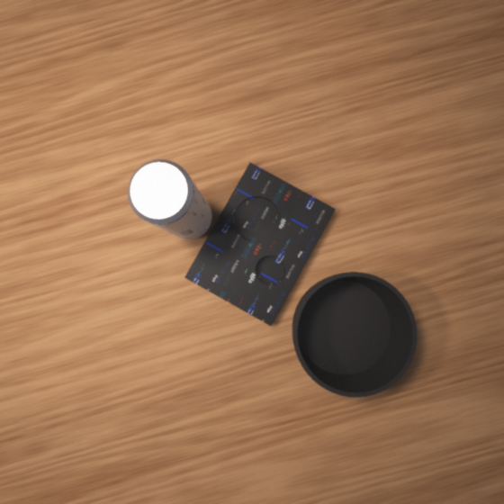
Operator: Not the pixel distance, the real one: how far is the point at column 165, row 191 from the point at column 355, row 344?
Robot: 0.268 m.
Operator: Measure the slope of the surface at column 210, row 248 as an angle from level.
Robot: 0°.
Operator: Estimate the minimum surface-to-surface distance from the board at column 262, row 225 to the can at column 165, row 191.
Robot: 0.005 m.
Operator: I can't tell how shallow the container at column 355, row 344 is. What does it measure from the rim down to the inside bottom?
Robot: 0.047 m.
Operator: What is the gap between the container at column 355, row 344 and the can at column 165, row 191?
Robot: 0.128 m.
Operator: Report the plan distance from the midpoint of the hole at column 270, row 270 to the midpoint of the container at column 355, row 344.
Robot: 0.105 m.
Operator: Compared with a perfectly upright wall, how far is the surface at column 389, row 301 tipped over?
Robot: 7°.
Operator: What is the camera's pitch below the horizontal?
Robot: 86°.
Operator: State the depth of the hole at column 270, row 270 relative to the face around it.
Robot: 0.008 m.
